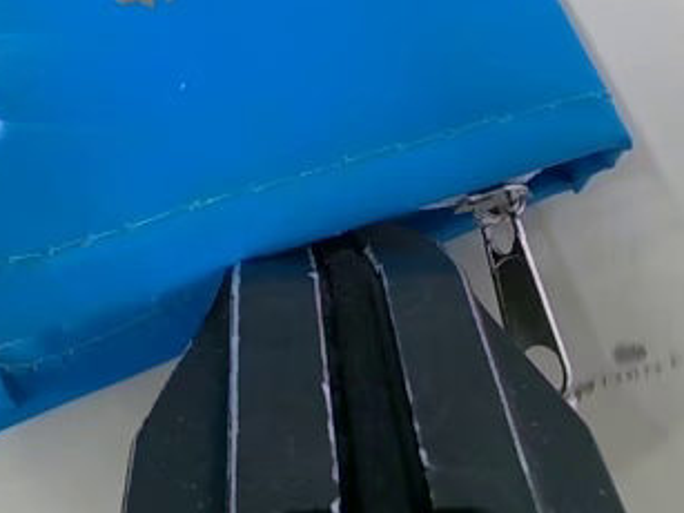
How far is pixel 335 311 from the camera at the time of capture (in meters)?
0.08

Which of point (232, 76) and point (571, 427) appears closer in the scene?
point (571, 427)

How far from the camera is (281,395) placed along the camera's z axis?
0.07 metres

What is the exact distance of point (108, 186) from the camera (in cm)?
8.5

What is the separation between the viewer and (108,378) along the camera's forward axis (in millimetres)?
96

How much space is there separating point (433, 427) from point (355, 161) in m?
0.04

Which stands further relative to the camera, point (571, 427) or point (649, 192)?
point (649, 192)

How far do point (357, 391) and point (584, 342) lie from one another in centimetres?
4.7

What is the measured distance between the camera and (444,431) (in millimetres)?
64

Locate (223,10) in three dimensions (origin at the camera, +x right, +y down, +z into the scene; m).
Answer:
(-0.013, -0.028, 0.096)

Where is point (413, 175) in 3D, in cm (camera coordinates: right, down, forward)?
(0.7, -0.9, 9.2)

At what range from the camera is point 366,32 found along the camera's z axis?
0.10 metres

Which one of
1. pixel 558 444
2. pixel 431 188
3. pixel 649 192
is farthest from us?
pixel 649 192

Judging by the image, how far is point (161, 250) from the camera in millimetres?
84

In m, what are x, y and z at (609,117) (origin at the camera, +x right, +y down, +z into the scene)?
(0.030, -0.016, 0.104)

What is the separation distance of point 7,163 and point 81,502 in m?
0.04

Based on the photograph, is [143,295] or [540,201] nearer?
[143,295]

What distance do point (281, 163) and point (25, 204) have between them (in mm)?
26

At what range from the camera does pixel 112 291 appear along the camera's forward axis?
83mm

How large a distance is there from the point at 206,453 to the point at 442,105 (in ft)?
0.16

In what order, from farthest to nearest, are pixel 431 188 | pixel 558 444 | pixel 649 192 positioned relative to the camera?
pixel 649 192, pixel 431 188, pixel 558 444

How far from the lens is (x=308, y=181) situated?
89 mm
